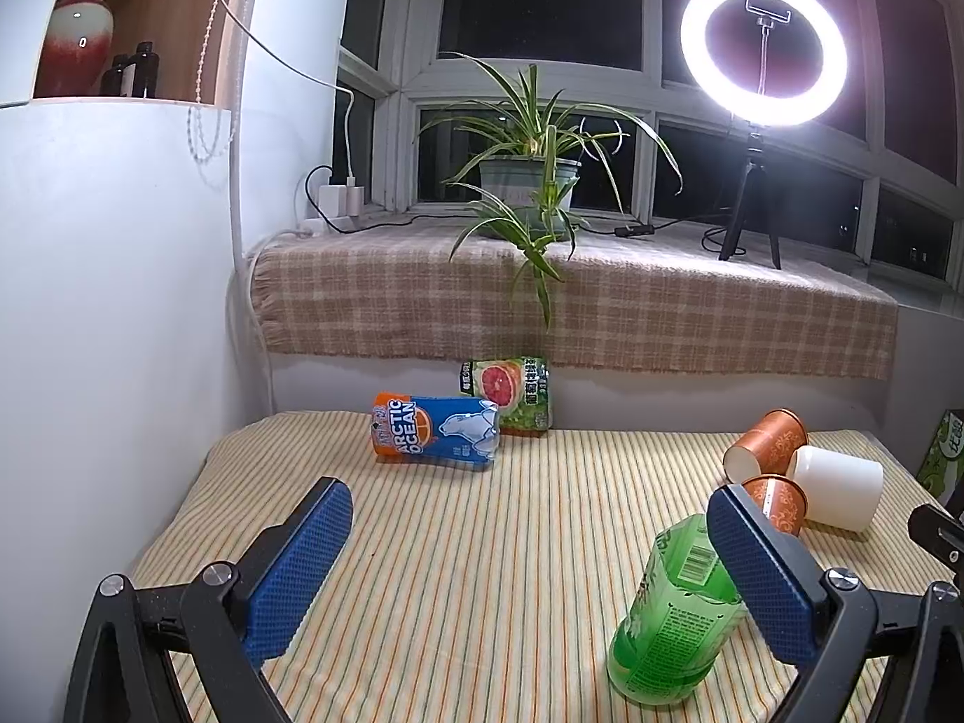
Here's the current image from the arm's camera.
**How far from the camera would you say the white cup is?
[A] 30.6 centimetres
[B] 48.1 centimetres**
[A] 30.6 centimetres

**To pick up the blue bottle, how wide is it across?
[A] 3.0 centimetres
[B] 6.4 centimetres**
[B] 6.4 centimetres

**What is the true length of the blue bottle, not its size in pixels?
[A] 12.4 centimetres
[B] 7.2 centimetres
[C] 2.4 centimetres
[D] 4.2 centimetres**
[A] 12.4 centimetres

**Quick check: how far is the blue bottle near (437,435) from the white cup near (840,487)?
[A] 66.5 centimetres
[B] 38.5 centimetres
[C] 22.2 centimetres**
[B] 38.5 centimetres

